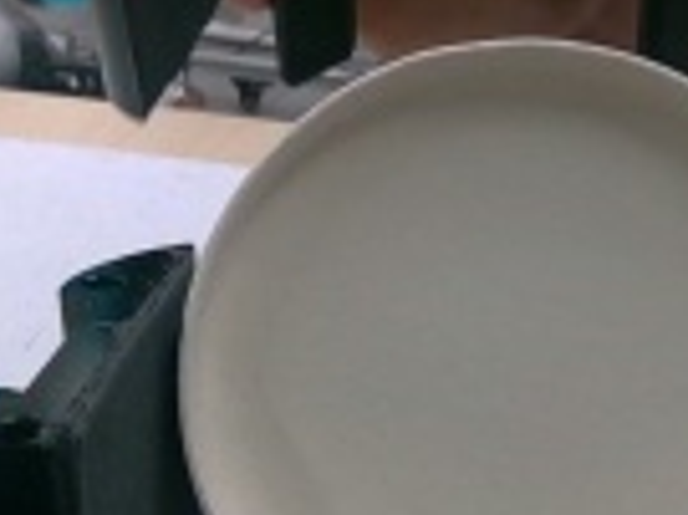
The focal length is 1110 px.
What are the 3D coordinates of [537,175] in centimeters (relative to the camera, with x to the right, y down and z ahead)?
(1.5, -0.6, 8.6)

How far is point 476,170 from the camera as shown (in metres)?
0.086

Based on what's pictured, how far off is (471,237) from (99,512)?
0.113ft

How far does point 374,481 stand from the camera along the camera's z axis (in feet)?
0.279

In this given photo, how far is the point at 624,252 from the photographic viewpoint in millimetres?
85

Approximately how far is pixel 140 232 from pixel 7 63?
159.8cm

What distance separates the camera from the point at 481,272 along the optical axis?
0.281 ft

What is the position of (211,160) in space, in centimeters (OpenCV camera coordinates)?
(-6.6, -4.8, 57.2)

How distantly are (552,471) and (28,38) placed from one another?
2054mm

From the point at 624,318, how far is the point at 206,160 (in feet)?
1.630

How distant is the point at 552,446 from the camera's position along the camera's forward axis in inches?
3.30

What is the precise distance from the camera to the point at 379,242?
87 millimetres

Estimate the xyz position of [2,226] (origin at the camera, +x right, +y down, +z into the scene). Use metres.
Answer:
(-0.144, -0.012, 0.482)

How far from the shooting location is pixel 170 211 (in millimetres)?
510

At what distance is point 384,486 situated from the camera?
85 mm

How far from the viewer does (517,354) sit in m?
0.085
